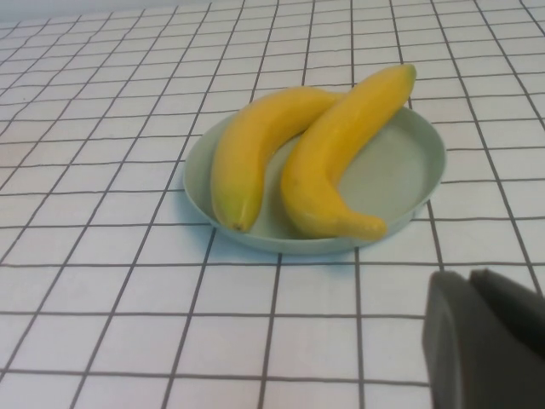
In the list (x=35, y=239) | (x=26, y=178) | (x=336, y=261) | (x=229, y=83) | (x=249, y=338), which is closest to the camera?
(x=249, y=338)

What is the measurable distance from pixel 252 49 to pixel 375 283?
37.9cm

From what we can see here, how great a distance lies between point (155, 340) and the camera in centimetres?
28.5

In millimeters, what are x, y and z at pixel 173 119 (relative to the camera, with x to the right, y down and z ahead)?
(-87, -85, 484)

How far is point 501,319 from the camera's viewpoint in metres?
0.093

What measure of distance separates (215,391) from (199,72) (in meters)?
0.392

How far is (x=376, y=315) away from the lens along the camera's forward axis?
28.1cm

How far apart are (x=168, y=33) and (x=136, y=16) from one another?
9.8 cm

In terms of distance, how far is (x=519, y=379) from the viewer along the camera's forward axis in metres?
0.076

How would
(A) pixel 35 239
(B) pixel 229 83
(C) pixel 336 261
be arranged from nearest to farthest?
(C) pixel 336 261, (A) pixel 35 239, (B) pixel 229 83

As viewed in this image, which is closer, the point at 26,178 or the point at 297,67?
the point at 26,178

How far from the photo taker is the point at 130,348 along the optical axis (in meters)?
0.283

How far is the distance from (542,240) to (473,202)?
4.9 centimetres

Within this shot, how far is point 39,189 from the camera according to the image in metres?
0.415

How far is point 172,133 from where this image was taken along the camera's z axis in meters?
0.463

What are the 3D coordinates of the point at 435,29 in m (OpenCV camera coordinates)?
(0.190, -0.202, 0.577)

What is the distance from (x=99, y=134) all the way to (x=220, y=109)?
0.115 metres

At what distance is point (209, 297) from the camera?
304mm

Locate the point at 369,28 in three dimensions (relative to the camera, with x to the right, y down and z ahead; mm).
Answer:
(121, -212, 602)

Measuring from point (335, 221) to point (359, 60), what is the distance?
0.983ft

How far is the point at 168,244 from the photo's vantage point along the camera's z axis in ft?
1.131

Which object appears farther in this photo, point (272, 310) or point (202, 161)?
point (202, 161)

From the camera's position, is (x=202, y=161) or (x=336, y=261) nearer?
(x=336, y=261)
